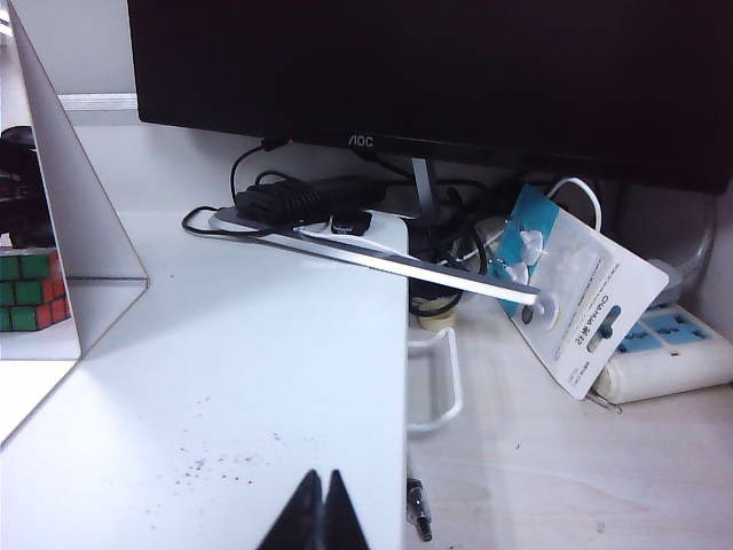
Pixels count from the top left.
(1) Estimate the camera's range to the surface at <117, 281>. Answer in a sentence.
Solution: The distance between the camera and the surface at <117, 281> comes out to 40.1 cm.
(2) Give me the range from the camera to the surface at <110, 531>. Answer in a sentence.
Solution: The scene depth at the surface at <110, 531> is 21.4 cm.
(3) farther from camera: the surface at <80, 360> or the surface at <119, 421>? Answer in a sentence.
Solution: As for the surface at <80, 360> and the surface at <119, 421>, the farther away is the surface at <80, 360>.
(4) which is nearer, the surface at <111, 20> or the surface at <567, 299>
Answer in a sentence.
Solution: Of the surface at <111, 20> and the surface at <567, 299>, the camera is closer to the surface at <567, 299>.
